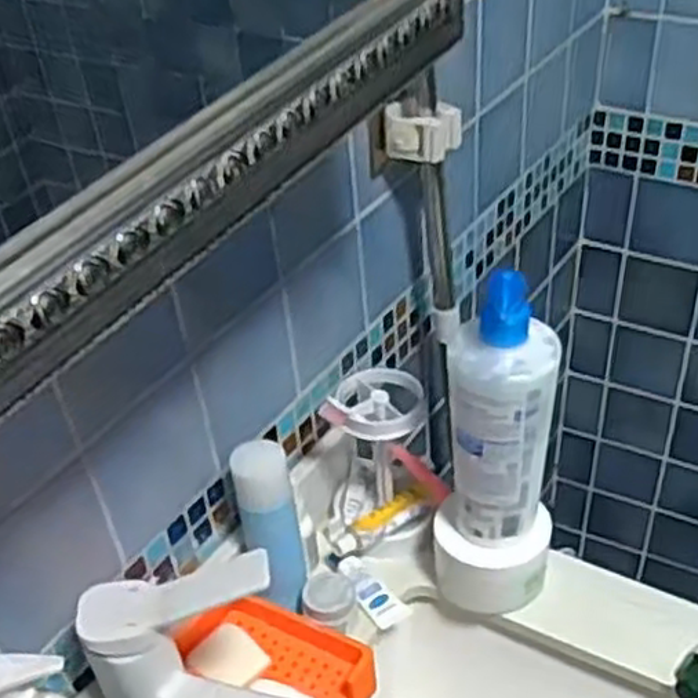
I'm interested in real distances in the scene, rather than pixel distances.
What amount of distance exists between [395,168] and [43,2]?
62.16 inches

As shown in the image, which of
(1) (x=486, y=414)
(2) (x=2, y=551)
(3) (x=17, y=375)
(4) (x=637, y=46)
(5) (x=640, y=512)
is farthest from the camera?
(5) (x=640, y=512)

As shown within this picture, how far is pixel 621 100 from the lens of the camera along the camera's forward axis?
1.12 meters

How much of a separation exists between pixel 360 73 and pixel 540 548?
0.38 meters

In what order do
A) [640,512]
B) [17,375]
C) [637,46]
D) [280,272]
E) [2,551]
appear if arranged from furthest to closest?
[640,512] > [637,46] > [280,272] > [2,551] > [17,375]

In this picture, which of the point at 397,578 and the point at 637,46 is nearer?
the point at 397,578

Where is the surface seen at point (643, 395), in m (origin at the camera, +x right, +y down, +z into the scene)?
(0.408, 0.066, 1.303)

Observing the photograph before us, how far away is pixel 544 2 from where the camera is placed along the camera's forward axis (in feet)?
3.12

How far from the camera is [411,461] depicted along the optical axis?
2.411 feet

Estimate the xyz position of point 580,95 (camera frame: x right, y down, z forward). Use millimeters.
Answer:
(255, -265, 1100)

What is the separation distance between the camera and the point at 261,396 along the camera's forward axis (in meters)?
0.71

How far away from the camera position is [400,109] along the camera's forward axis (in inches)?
29.63

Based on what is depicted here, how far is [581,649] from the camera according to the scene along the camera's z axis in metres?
0.67

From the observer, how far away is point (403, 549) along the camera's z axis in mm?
757

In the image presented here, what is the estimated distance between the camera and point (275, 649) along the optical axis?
66.0 cm

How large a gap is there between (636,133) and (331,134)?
0.77 metres

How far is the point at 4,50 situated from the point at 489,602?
6.231 feet

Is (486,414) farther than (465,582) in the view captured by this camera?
No

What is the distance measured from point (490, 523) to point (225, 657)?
0.688ft

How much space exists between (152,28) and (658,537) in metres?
1.37

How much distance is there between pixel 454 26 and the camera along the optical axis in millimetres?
519

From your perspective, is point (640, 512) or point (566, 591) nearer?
point (566, 591)

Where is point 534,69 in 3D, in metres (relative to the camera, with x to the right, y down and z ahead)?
(0.180, -0.257, 0.972)
